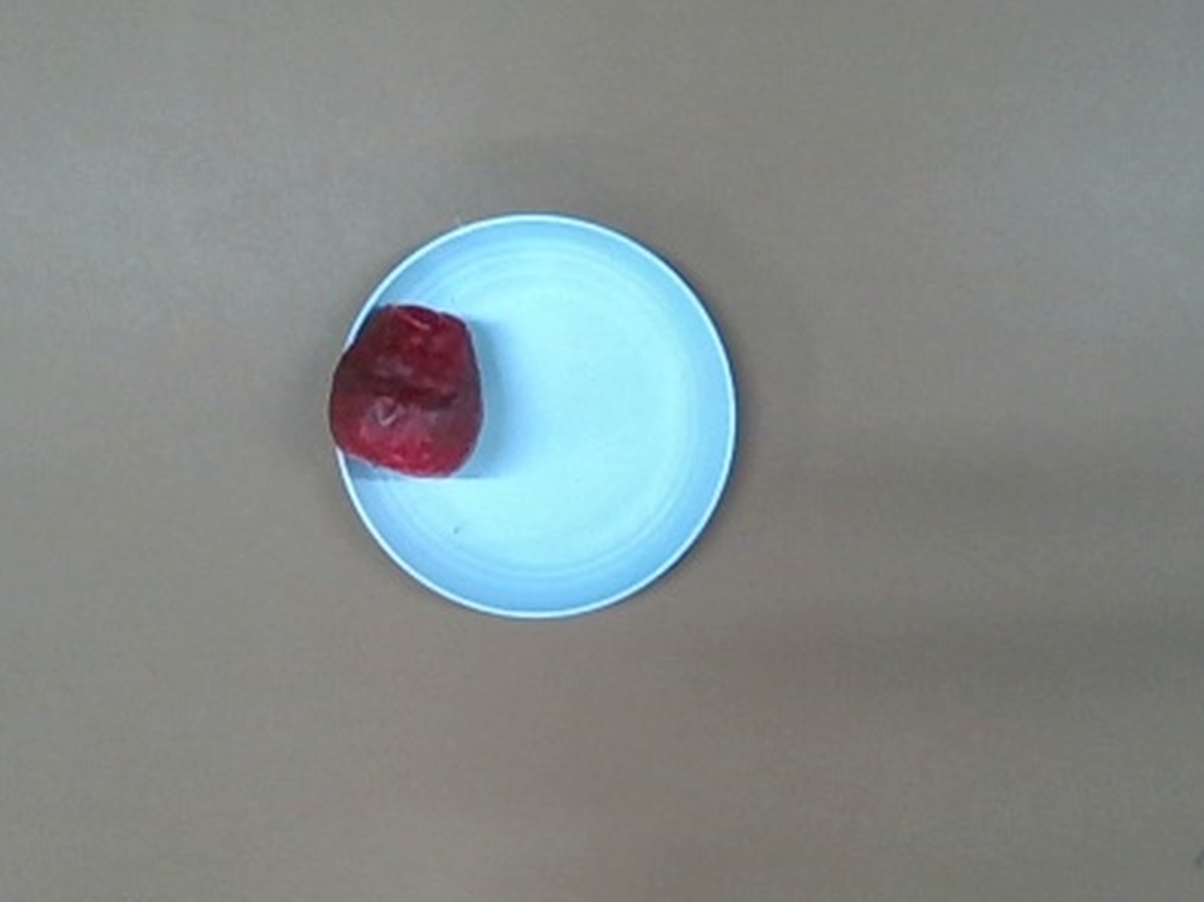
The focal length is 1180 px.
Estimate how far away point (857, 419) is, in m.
0.594
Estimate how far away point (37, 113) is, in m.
0.580
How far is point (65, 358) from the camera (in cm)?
60.1
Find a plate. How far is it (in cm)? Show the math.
Pixel: (591, 482)
Edge pixels: (536, 216), (536, 615)
Size in pixels = 615 - 216 = 399 px
True size ≈ 19.7 cm
Distance from the camera = focal length · true size / size in pixels = 1180 · 19.7 / 399 = 58.3 cm
